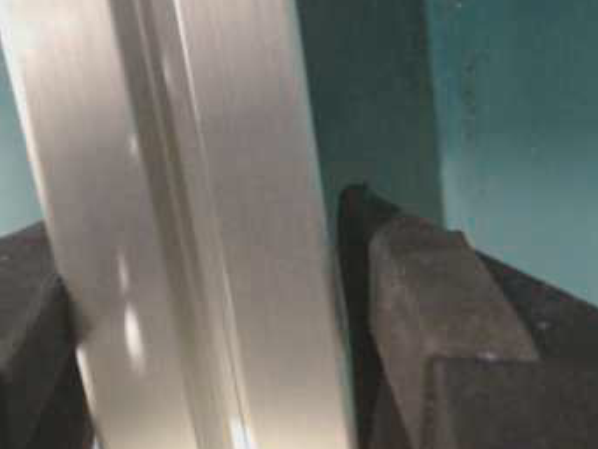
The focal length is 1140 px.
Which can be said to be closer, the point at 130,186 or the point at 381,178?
the point at 130,186

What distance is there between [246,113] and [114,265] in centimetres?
2.2

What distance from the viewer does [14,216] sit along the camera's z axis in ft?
0.58

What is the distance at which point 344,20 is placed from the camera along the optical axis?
18.0cm

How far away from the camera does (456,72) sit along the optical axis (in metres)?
0.17

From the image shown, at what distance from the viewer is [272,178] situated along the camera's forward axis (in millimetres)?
121

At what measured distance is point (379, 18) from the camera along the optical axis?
0.593 feet

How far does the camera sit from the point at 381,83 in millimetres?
183

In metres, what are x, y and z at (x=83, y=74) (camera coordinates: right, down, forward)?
(-0.022, -0.015, 0.116)

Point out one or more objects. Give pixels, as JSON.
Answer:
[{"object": "rail", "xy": [158, 207]}]

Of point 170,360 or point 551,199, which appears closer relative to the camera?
point 170,360

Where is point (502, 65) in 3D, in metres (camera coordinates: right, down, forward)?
(0.030, -0.024, 0.175)

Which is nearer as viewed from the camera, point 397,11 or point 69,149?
point 69,149

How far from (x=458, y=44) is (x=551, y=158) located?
0.02 meters

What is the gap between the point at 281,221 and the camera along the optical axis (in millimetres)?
123

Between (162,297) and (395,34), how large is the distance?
75 mm

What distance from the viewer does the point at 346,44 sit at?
18.1 centimetres
